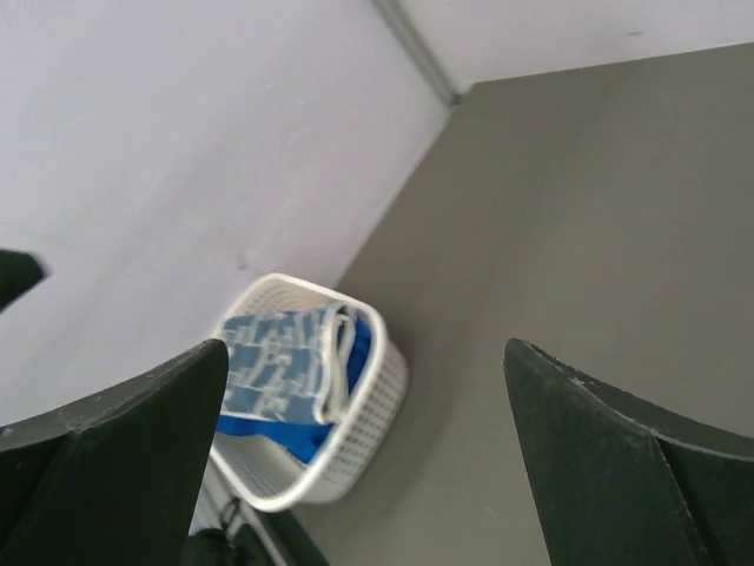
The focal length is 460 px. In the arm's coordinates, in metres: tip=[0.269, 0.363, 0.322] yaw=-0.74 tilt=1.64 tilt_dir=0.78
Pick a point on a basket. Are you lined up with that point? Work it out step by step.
Basket: at (263, 472)
Spot straight below the gripper: (627, 558)
Gap right in the image ≈ -0.339 m
Gap up in the image ≈ 0.128 m
Image right, in the arm's axes = (cos(yaw), sin(yaw)) = (cos(-0.74), sin(-0.74)) = (0.738, -0.674)
Image up, in the arm's axes = (-sin(yaw), cos(yaw)) = (0.674, 0.738)
Move = gap right * image right + gap up * image up = -0.339 * (0.738, -0.674) + 0.128 * (0.674, 0.738) = (-0.164, 0.323) m
Target = tip + move = (0.269, 0.363) + (-0.164, 0.323) = (0.105, 0.686) m
Distance to move = sqrt((-0.164)^2 + 0.323^2) = 0.362 m
Lined up (within 0.02 m)? 0.362 >= 0.02, so no
